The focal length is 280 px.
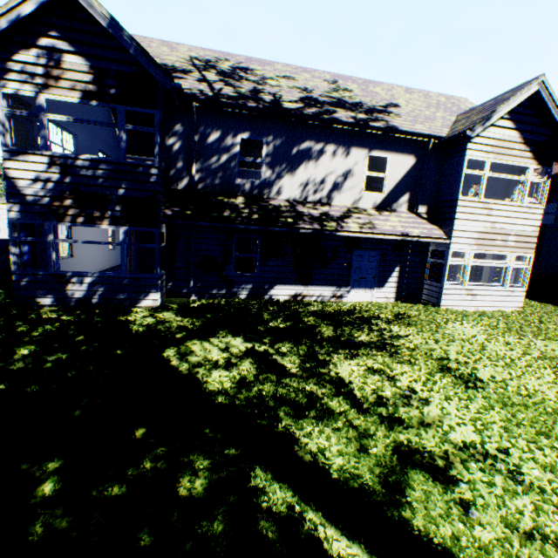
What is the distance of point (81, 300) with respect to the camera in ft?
29.2

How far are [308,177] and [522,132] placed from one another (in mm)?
8501

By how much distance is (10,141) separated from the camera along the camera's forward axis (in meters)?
7.97

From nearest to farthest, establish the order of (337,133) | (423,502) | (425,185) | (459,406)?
1. (423,502)
2. (459,406)
3. (337,133)
4. (425,185)

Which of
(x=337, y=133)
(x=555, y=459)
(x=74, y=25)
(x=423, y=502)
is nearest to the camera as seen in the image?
(x=423, y=502)

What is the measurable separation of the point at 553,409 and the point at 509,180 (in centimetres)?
1185

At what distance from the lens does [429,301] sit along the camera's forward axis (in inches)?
476

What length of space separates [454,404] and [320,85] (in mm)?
13855

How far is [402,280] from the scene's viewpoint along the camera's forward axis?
40.1ft

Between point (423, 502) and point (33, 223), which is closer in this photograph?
point (423, 502)

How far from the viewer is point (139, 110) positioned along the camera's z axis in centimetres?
830

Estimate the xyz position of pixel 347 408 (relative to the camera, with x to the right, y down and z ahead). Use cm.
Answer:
(126, 238, 513)

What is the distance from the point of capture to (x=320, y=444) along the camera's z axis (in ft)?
14.3

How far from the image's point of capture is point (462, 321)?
10375 millimetres

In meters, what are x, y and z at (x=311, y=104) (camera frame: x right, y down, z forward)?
(1.28, -6.85, 10.93)

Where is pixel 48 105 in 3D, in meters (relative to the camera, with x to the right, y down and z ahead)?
(-8.53, -6.43, 10.32)

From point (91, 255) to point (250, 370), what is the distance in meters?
12.4

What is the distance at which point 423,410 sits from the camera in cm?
541

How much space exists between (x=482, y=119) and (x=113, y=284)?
13730 mm

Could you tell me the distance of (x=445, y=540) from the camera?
10.7 feet

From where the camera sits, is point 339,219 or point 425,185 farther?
point 425,185

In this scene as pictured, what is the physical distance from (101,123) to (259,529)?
404 inches

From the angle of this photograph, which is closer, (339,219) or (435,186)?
(339,219)
